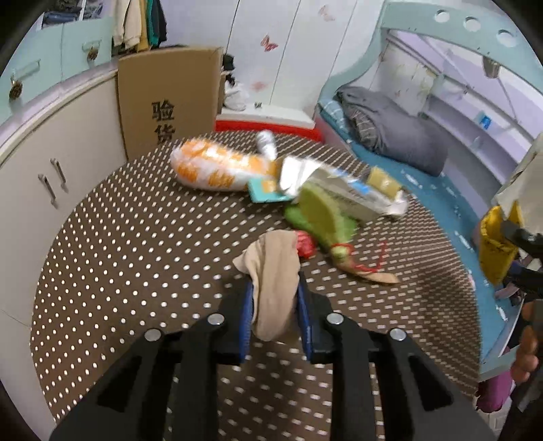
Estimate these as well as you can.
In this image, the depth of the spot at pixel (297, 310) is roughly 4 inches.
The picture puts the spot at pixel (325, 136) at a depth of 55 inches.
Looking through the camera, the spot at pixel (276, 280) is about 4 inches away.
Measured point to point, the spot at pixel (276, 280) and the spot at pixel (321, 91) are 69 inches apart.
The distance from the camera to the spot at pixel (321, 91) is 55 inches.
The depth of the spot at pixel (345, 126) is 49 inches.
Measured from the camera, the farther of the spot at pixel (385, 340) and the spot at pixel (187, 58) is the spot at pixel (187, 58).
